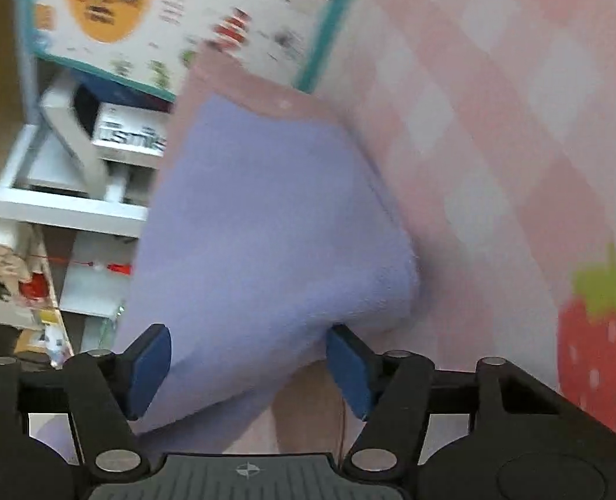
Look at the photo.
When the spot at pixel <342, 82> and the spot at pixel <480, 156> are compared by distance to the camera, the closer is the spot at pixel <480, 156>.
Relative to the spot at pixel <548, 157>, the spot at pixel <458, 214> is further back by 1.6 in.
Checking the spot at pixel <555, 84> against the spot at pixel <105, 240>, the one with less depth is the spot at pixel <555, 84>.
The estimated depth of the spot at pixel <262, 34> from the camera is 11.9 in.
